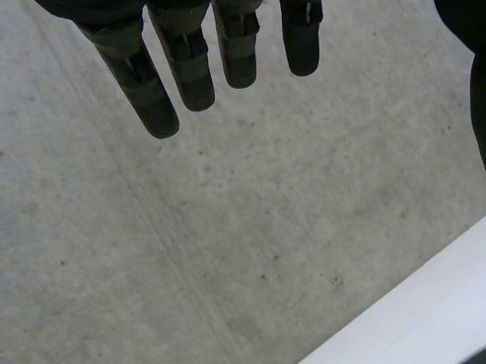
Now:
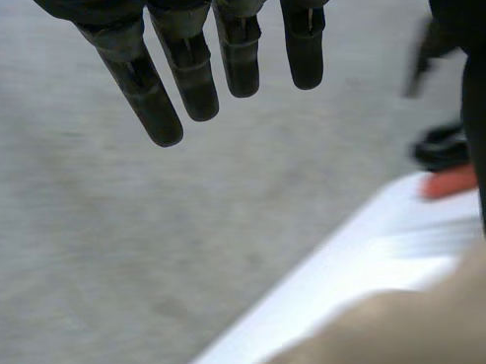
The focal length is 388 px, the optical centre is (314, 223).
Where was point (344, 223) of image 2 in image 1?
[439, 250]
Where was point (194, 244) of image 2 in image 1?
[275, 258]
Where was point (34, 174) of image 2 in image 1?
[126, 174]
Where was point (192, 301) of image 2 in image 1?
[268, 320]
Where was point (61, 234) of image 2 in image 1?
[145, 236]
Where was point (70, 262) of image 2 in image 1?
[150, 266]
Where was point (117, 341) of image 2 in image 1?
[187, 355]
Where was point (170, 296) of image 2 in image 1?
[245, 312]
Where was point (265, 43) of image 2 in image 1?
[362, 54]
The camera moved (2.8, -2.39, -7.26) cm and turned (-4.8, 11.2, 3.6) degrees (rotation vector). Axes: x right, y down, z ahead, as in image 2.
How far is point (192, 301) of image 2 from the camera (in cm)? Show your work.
Match in image 1: (268, 320)
Lens distortion: small
Corrected for the turn = (268, 320) rotated by (4.8, -11.2, -3.6) degrees = (195, 294)
Disparity in y = 294 - 301 = -7 px, too small to triangulate
Estimated depth ≈ 69.3 cm
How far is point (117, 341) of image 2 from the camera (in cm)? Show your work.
Match in image 1: (187, 355)
Lens distortion: small
Corrected for the turn = (187, 355) rotated by (4.8, -11.2, -3.6) degrees = (109, 340)
Disparity in x = 109 - 117 = -8 px, too small to triangulate
Estimated depth ≈ 61.9 cm
